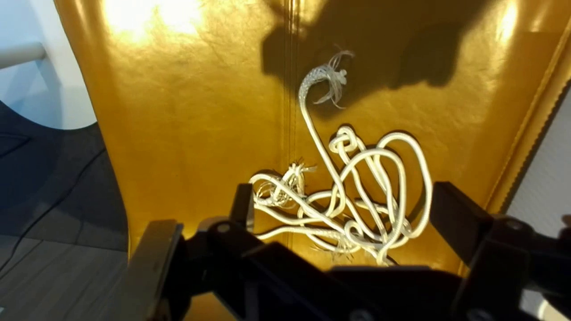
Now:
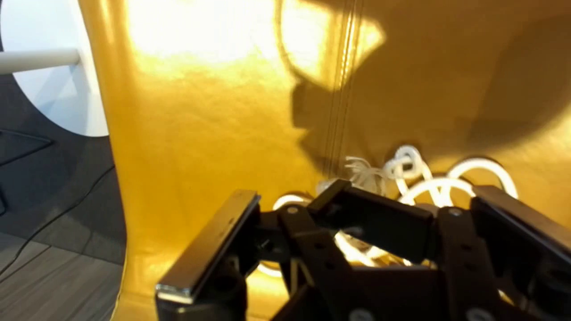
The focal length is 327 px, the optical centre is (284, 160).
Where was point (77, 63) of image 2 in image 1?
[43, 57]
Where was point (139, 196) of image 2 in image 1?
[135, 186]
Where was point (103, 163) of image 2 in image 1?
[84, 155]
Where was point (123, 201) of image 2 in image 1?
[121, 191]
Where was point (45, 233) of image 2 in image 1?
[36, 229]
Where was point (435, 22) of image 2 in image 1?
[354, 32]
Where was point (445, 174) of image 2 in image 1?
[375, 146]
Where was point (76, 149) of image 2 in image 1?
[55, 144]
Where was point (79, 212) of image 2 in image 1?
[67, 204]
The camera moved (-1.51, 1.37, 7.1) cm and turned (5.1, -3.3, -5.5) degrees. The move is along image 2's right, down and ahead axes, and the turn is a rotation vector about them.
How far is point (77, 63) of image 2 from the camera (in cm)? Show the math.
Same point in image 1: (43, 57)
Lens distortion: small
Corrected for the turn = (43, 57) rotated by (-5.1, 3.3, 5.5) degrees = (85, 71)
Parallax in x = 85 - 77 = 8 px, too small to triangulate
Estimated depth: about 113.0 cm
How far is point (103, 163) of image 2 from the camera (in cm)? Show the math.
Same point in image 1: (84, 155)
Lens distortion: small
Corrected for the turn = (84, 155) rotated by (-5.1, 3.3, 5.5) degrees = (109, 166)
Parallax in x = 109 - 103 = 6 px, too small to triangulate
Estimated depth: about 128.6 cm
